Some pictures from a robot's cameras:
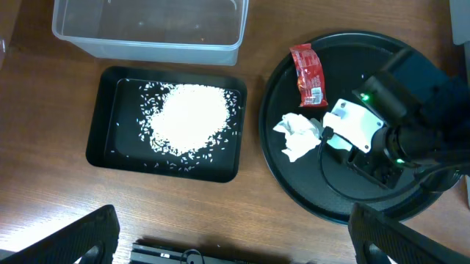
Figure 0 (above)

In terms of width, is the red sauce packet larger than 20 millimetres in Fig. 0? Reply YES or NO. YES
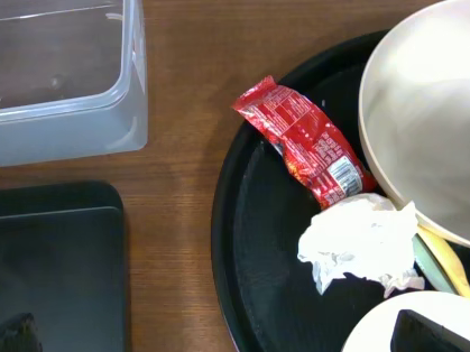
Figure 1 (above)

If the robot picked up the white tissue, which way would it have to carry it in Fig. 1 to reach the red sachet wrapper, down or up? up
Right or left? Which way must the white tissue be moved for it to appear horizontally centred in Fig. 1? left
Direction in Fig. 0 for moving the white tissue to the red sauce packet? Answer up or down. up
